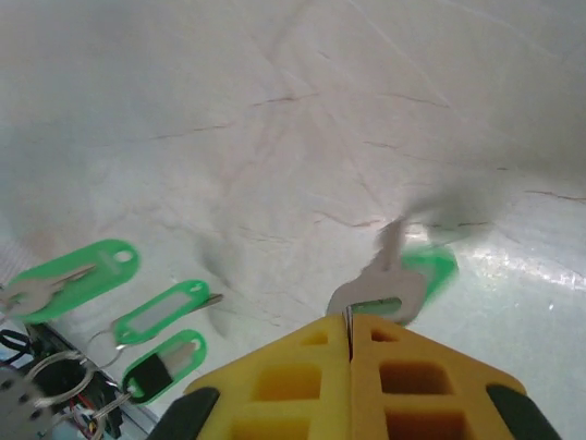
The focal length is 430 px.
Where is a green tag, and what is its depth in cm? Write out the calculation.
Location: (138, 326)
Edge pixels: (152, 298), (168, 324)
Size in the image = sqrt((168 - 152)^2 + (324 - 298)^2) = 31 px
Real size ≈ 1.5 cm
Distance from the camera = focal length * real size / size in the image = 430 * 1.5 / 31 = 20.8 cm
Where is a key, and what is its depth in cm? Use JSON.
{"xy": [27, 295], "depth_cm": 15.1}
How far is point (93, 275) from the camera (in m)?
0.16
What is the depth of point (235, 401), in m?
0.06
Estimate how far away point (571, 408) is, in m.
0.13
